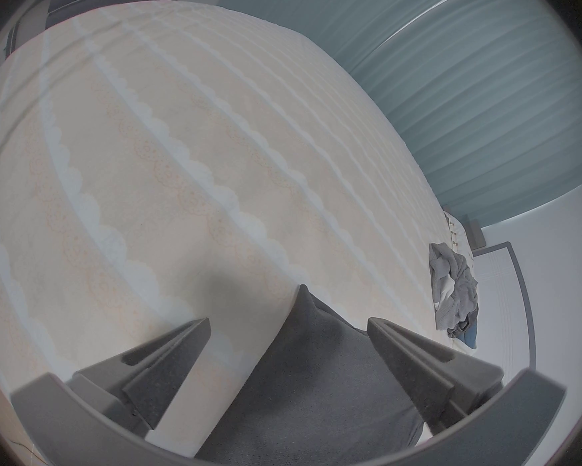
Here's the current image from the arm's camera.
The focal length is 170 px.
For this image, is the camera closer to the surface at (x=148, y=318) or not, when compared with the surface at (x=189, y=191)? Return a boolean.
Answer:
True
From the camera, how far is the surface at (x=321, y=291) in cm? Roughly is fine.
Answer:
15 centimeters.
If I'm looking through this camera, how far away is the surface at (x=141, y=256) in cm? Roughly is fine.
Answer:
8 centimeters.
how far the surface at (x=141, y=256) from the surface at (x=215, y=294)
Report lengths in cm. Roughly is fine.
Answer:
5 centimeters.
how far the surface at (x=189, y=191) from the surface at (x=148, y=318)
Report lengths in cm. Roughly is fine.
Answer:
9 centimeters.
